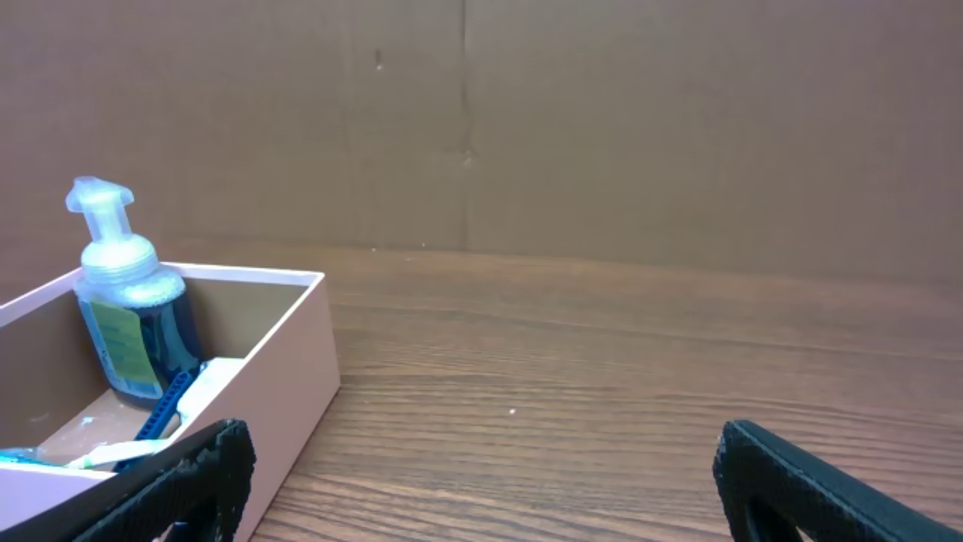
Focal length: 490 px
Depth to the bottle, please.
Depth: 327 millimetres.
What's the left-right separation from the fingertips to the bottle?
Probably 235 millimetres to the left.
